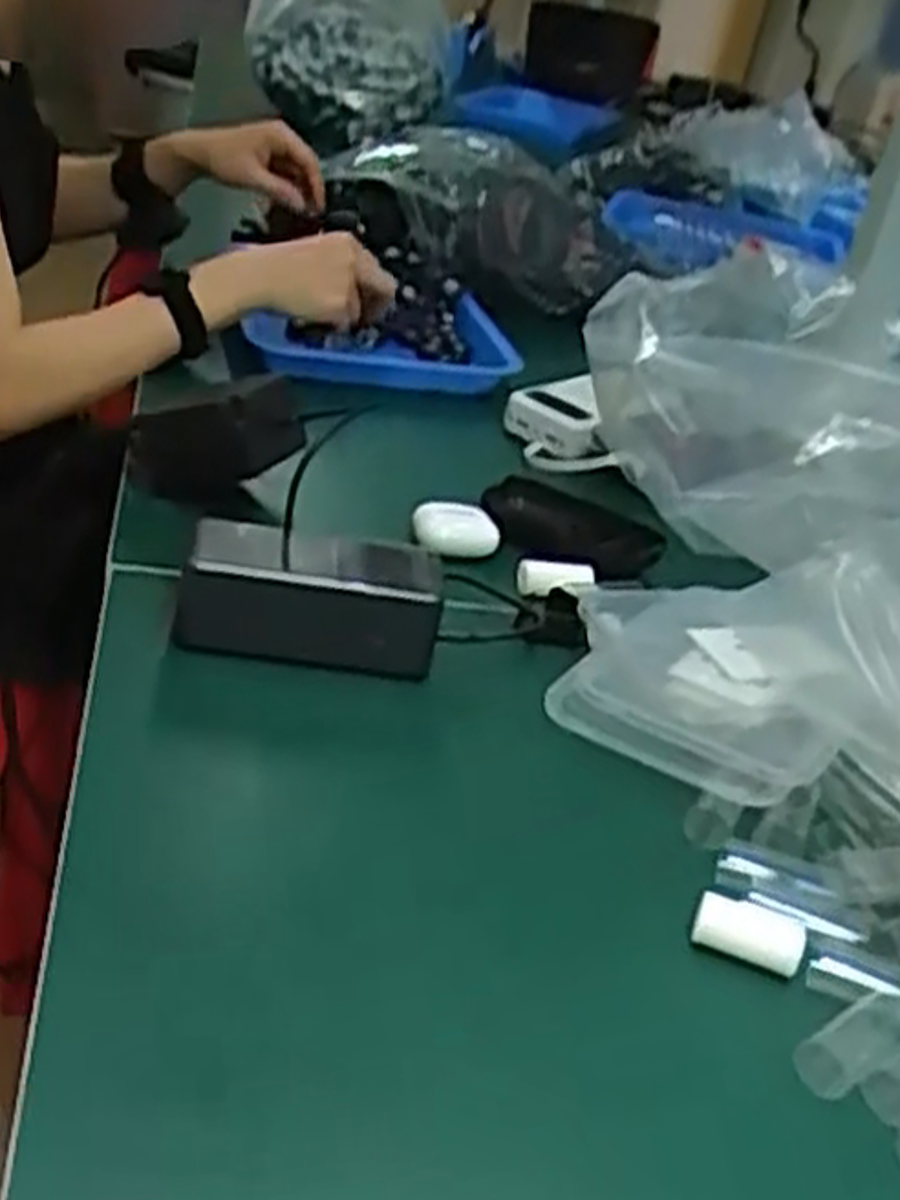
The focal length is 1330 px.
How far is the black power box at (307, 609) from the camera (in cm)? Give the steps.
Endpoints: (180, 578), (442, 616)
Physical span ≈ 13.5 cm
Apparent span = sqrt((442 - 180)^2 + (616 - 578)^2) = 265 px
Depth = focal length * physical span / apparent span = 1330 * 13.5 / 265 = 67.8 cm
